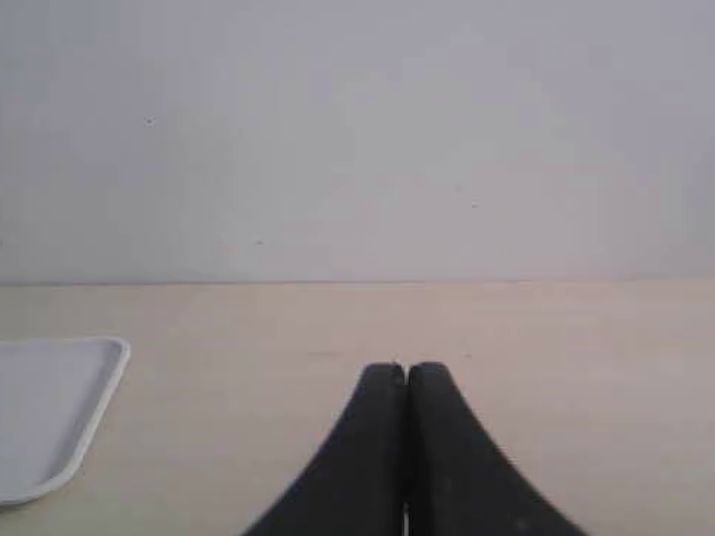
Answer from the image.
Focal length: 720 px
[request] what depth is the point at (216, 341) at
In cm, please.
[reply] 60.7 centimetres
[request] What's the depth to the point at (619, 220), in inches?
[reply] 26.3 inches
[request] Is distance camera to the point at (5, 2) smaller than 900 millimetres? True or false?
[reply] true
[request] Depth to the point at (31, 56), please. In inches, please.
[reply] 24.1 inches
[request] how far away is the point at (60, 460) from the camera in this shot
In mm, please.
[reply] 482 millimetres
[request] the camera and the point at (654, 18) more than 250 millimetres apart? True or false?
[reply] true
